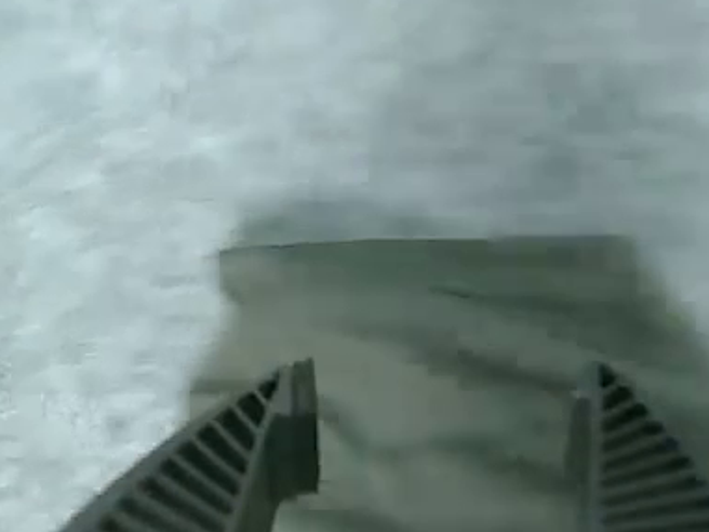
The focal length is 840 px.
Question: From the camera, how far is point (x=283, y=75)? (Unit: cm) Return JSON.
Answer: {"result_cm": 21.5}

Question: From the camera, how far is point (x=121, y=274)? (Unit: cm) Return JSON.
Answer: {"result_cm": 21.3}

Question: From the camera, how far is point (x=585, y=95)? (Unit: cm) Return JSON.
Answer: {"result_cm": 21.4}

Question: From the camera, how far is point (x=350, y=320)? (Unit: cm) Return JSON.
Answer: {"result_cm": 21.2}

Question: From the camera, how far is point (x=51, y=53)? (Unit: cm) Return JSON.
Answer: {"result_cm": 21.6}

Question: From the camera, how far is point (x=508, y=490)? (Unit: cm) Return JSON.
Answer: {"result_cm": 20.9}

